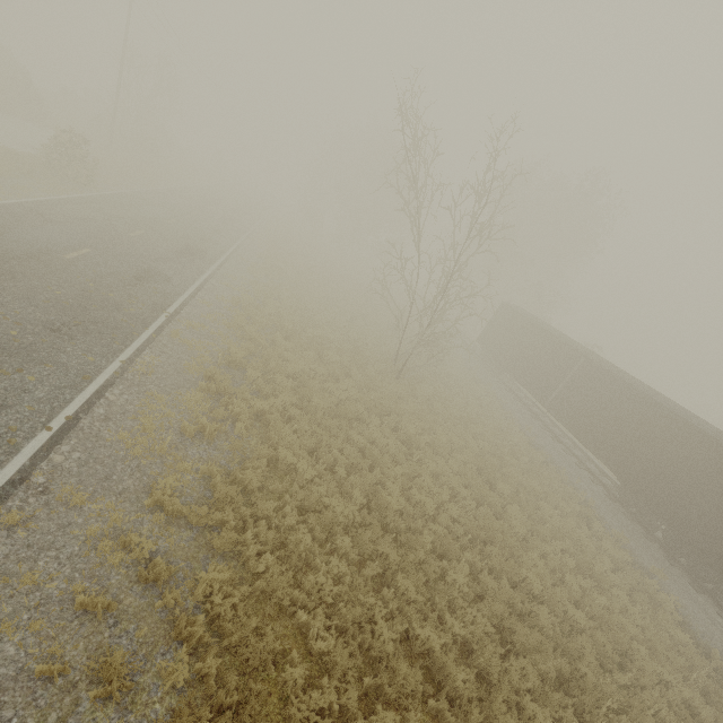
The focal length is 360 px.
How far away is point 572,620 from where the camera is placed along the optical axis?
945cm

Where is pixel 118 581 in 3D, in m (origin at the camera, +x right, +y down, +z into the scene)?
(-3.68, 3.32, 5.47)

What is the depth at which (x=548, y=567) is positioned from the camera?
10.8 m

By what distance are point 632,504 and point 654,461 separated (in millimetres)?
2223

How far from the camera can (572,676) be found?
24.7 feet

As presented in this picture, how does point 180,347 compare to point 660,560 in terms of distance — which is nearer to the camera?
point 180,347

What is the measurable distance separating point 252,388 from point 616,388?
1712 cm

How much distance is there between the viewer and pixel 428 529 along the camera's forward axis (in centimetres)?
1010

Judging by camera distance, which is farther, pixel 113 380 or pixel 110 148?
pixel 110 148

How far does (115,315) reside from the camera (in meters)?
10.9

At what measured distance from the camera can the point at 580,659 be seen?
27.1ft

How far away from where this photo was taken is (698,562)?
1334 centimetres

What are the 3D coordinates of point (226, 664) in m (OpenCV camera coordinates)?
(-2.01, 4.51, 5.37)

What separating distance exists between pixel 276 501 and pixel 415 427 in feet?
24.8

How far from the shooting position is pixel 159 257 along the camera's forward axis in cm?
1630

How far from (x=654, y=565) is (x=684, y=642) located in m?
3.41

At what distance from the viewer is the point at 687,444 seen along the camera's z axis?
14.4 metres

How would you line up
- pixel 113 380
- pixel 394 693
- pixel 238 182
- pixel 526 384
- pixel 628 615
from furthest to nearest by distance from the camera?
pixel 238 182 → pixel 526 384 → pixel 628 615 → pixel 113 380 → pixel 394 693

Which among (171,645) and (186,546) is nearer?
(171,645)

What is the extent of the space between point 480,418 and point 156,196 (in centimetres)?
2626

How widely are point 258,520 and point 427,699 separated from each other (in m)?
4.43

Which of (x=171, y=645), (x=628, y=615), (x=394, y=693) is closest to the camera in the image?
(x=171, y=645)

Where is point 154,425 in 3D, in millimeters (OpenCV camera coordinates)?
(-4677, 1440, 8156)
